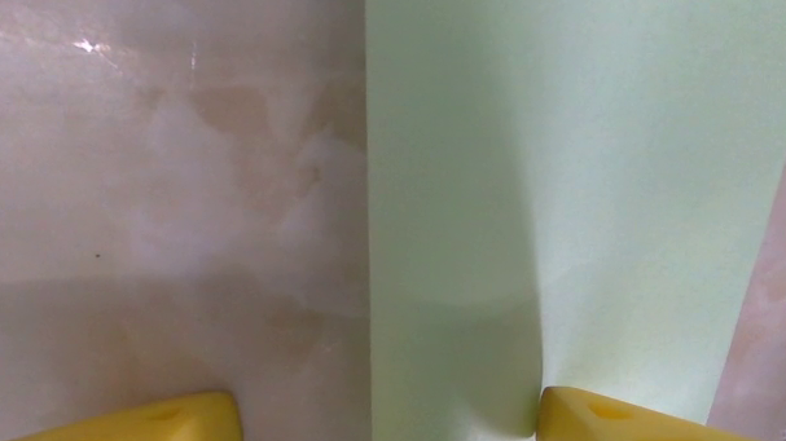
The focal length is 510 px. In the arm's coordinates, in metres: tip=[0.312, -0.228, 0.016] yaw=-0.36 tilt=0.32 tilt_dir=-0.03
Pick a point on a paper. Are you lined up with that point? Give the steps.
Paper: pixel (585, 89)
Spot straight below the gripper: (376, 393)
Offset right in the picture ≈ 0.037 m
Offset up in the picture ≈ 0.056 m
Picture right, in the arm's axes = (cos(yaw), sin(yaw)) = (cos(-0.36), sin(-0.36)) = (0.936, -0.352)
Picture up, in the arm's axes = (-sin(yaw), cos(yaw)) = (0.352, 0.936)
Move = offset right × picture right + offset up × picture up = 0.037 × (0.936, -0.352) + 0.056 × (0.352, 0.936) = (0.054, 0.039) m
Goal = tip + move = (0.312, -0.228) + (0.054, 0.039) = (0.366, -0.189) m
Length of the move = √(0.054² + 0.039²) = 0.067 m
Lined up (within 0.02 m)? 0.067 ≥ 0.02, so no
